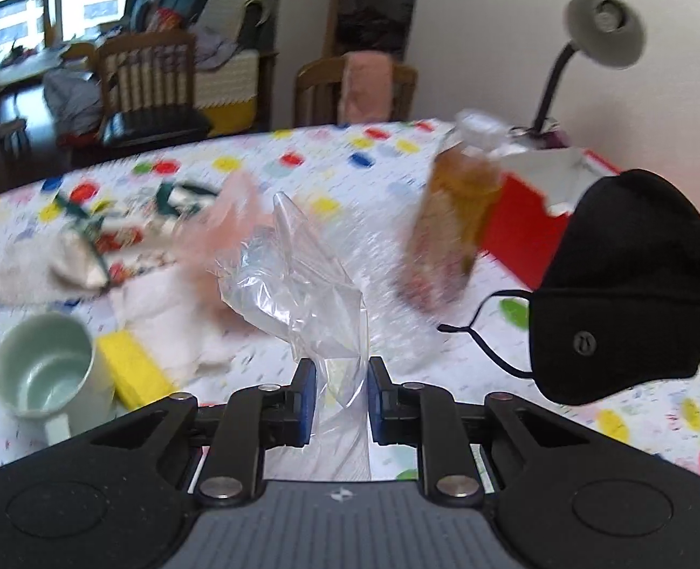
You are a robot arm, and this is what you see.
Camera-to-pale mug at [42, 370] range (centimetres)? approx. 24.4 centimetres
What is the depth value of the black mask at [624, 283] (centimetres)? approx. 17.2 centimetres
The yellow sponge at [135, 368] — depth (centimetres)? approx. 27.6 centimetres
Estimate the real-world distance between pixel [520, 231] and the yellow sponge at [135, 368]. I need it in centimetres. approx. 41.5 centimetres
